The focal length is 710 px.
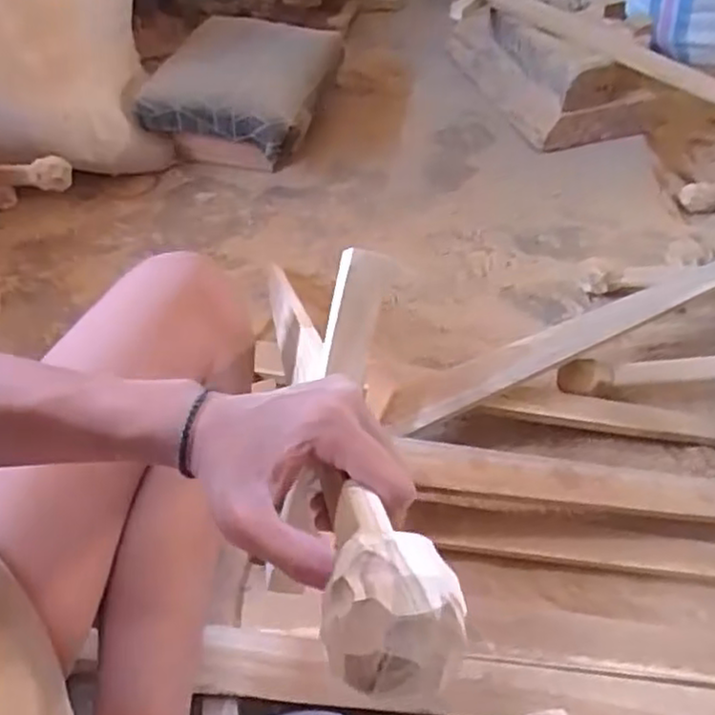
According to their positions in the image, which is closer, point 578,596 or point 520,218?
point 578,596

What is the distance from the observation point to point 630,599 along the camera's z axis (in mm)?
759

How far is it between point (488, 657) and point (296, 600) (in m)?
0.191

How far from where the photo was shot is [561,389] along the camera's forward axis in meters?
0.910

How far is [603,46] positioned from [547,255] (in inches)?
17.53

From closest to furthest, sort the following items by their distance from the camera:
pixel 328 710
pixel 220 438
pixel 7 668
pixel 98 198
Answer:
1. pixel 220 438
2. pixel 7 668
3. pixel 328 710
4. pixel 98 198

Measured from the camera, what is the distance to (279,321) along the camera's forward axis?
2.449 ft

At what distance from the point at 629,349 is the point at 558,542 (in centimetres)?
32.6

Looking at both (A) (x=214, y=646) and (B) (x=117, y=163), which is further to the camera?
(B) (x=117, y=163)

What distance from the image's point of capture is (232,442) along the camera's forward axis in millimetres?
349

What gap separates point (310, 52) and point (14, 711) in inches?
47.86

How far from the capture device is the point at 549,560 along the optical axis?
2.564 ft

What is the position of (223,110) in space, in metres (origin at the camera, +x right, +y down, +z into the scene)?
(-0.242, -0.444, 1.263)

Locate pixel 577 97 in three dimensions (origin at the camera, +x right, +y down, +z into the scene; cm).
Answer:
(39.1, -46.6, 129.5)

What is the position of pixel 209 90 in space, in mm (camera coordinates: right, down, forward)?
(-275, -493, 1295)

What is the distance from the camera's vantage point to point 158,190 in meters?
1.302

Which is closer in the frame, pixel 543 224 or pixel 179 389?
pixel 179 389

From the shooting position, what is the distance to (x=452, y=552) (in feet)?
2.581

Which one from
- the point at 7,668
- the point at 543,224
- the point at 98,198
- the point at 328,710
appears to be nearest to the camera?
the point at 7,668

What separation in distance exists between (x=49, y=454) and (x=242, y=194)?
1.004m

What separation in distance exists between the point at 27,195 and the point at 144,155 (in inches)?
9.35

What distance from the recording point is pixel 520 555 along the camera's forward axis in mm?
785

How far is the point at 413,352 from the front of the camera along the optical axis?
100.5cm
